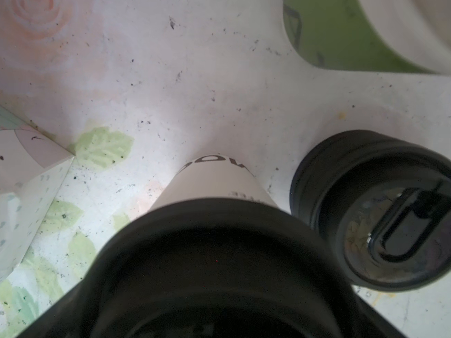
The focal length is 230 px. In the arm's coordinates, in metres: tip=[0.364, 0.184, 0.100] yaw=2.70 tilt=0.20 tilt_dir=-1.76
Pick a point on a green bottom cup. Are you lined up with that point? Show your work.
Green bottom cup: pixel (421, 12)
Spot straight below the gripper: (213, 196)
Offset right in the image ≈ 0.044 m
Offset up in the image ≈ 0.088 m
Image right, in the arm's axes = (cos(yaw), sin(yaw)) = (cos(2.70), sin(2.70)) = (-0.904, 0.427)
Image up, in the arm's axes = (-sin(yaw), cos(yaw)) = (-0.427, -0.904)
Move = offset right · image right + offset up · image up = 0.044 · (-0.904, 0.427) + 0.088 · (-0.427, -0.904) = (-0.077, -0.061) m
Goal = tip + move = (0.364, 0.184) + (-0.077, -0.061) = (0.287, 0.123) m
Distance to move = √((-0.077)² + (-0.061)²) = 0.098 m
Lined up (within 0.02 m)? 0.098 ≥ 0.02, so no
